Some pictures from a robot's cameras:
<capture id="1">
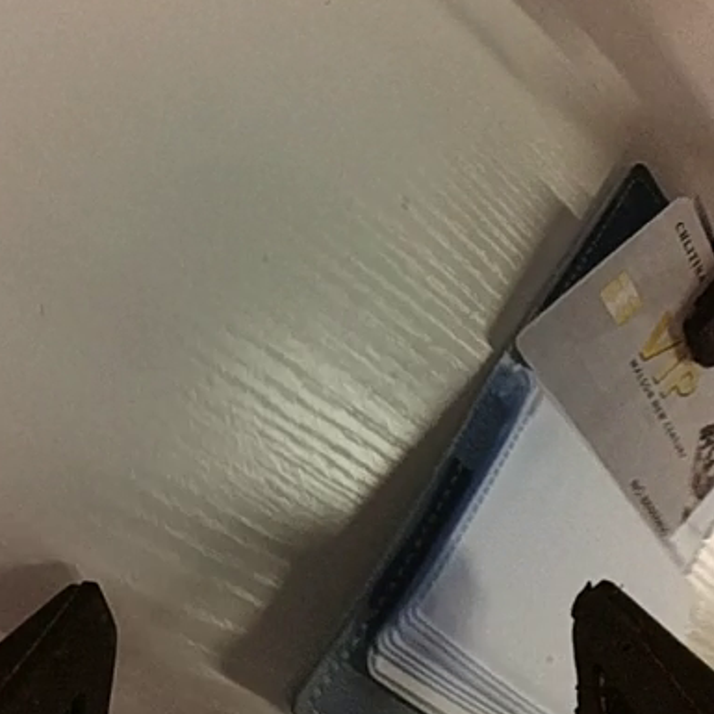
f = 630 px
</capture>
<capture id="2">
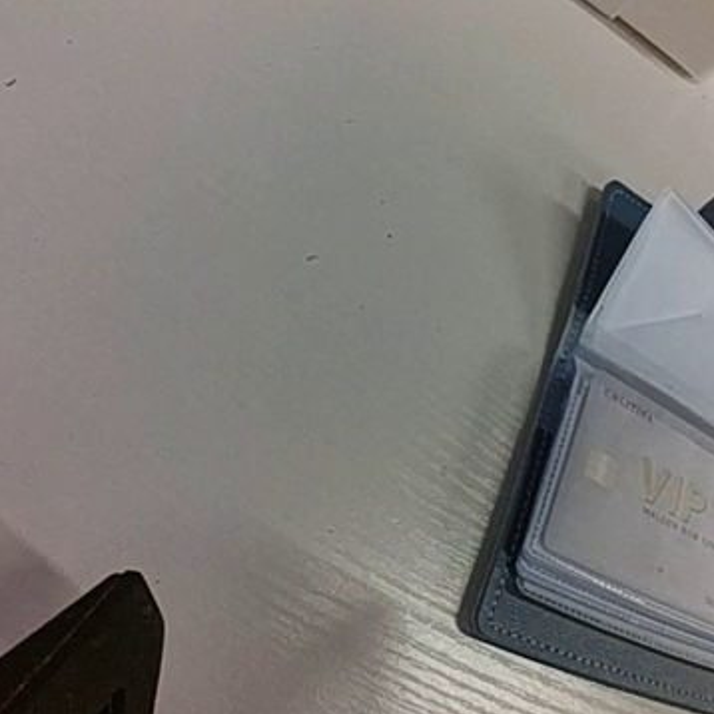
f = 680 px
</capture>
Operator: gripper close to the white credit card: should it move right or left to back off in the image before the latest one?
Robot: left
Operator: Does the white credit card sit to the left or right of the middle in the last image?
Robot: right
